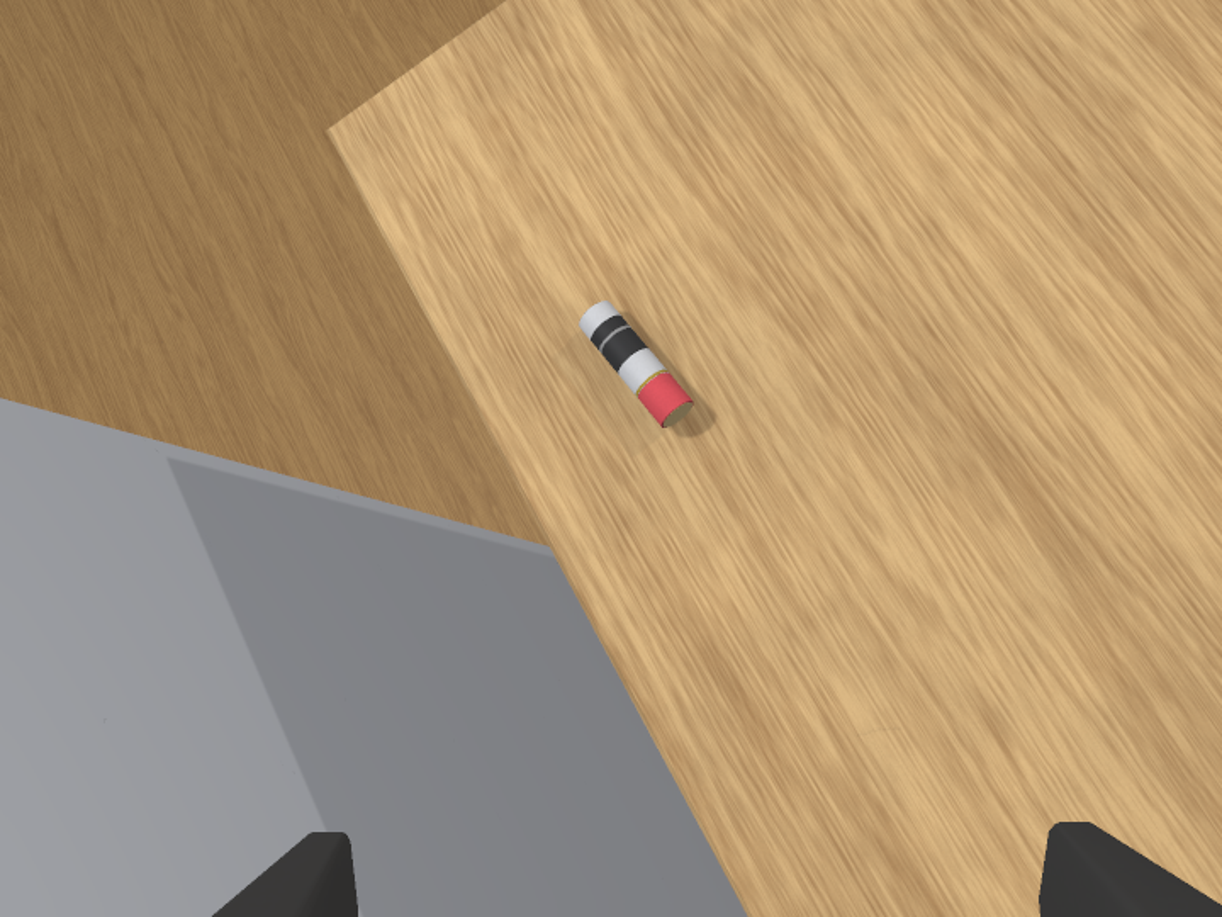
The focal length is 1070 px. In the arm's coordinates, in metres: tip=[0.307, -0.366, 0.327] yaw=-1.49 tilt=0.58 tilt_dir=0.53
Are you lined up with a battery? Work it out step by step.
Battery: pixel (635, 364)
Going straight down, the gripper lands at: (840, 729)
Gap right in the image: about -0.063 m
Gap up in the image: about 0.125 m
Image right, in the arm's axes = (cos(yaw), sin(yaw)) = (cos(-1.49), sin(-1.49)) = (0.081, -0.997)
Image up, in the arm's axes = (-sin(yaw), cos(yaw)) = (0.997, 0.081)
Move = gap right * image right + gap up * image up = -0.063 * (0.081, -0.997) + 0.125 * (0.997, 0.081) = (0.120, 0.073) m
Target = tip + move = (0.307, -0.366) + (0.120, 0.073) = (0.427, -0.293) m
Length of the move = sqrt(0.120^2 + 0.073^2) = 0.140 m
Lined up (within 0.02 m)? 0.140 >= 0.02, so no
